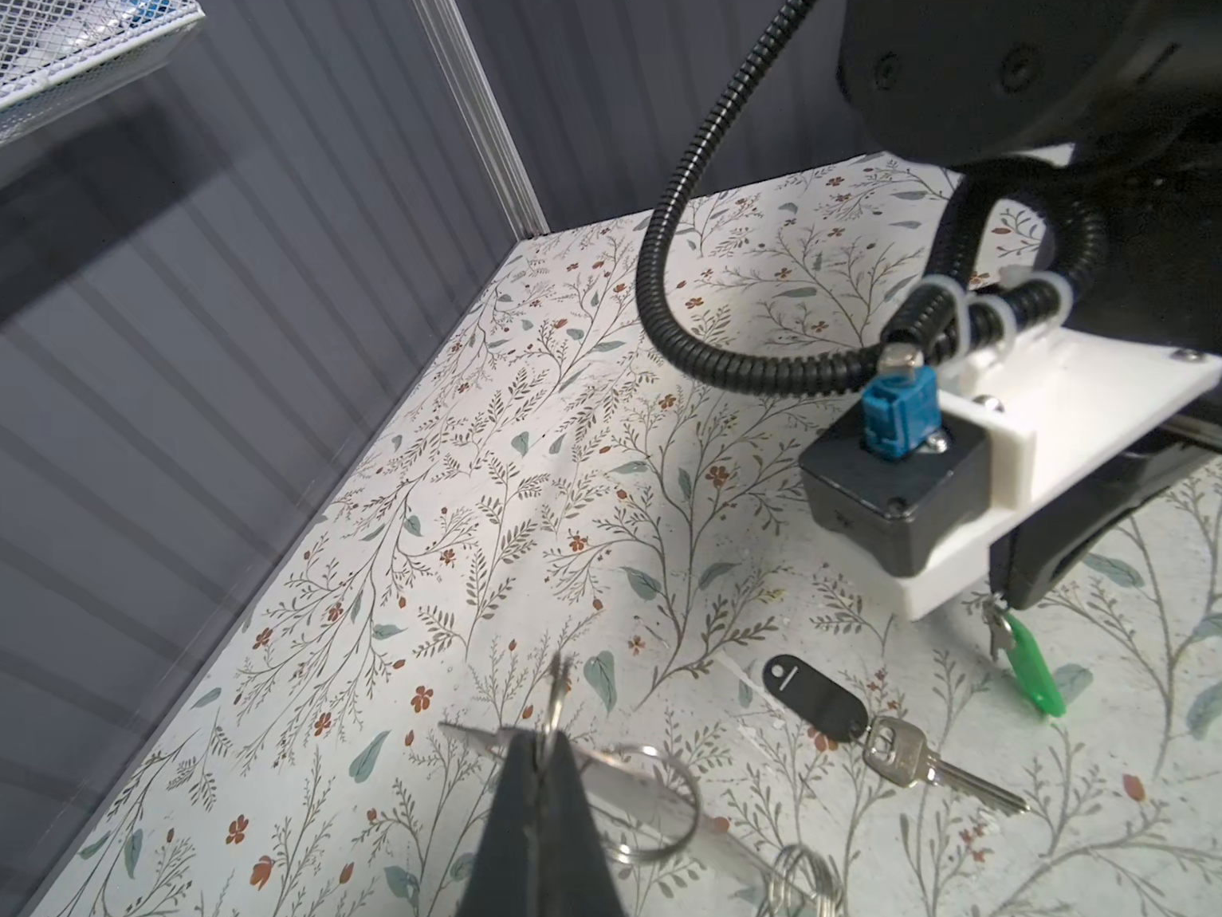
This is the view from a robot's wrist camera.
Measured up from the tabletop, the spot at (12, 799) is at 4.0 centimetres.
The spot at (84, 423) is 18.9 centimetres above the tabletop.
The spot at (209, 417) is 12.6 centimetres above the tabletop.
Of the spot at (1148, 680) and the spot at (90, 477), the spot at (1148, 680) is lower.
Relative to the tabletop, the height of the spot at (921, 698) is 0.0 centimetres.
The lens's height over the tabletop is 28.8 centimetres.
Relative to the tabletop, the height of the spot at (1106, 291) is 16.7 centimetres.
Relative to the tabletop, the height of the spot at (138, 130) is 32.0 centimetres.
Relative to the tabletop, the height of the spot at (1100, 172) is 19.3 centimetres.
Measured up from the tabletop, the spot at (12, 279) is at 28.5 centimetres.
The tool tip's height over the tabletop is 19.6 centimetres.
